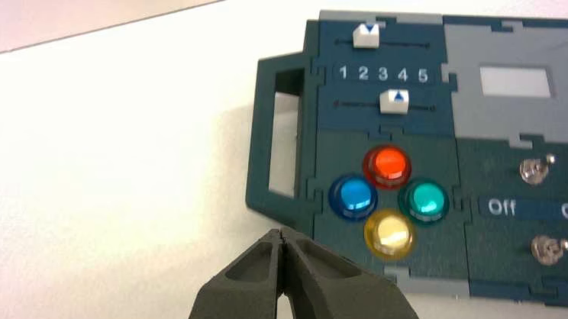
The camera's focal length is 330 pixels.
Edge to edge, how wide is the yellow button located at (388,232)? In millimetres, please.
roughly 31 millimetres
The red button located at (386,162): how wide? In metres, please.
roughly 0.030 metres
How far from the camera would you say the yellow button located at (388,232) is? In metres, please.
roughly 0.210 metres
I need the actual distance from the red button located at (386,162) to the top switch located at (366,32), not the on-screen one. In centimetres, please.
roughly 10.1 centimetres
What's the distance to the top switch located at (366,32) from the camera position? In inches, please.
roughly 9.7 inches
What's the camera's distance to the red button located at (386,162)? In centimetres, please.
roughly 22.2 centimetres
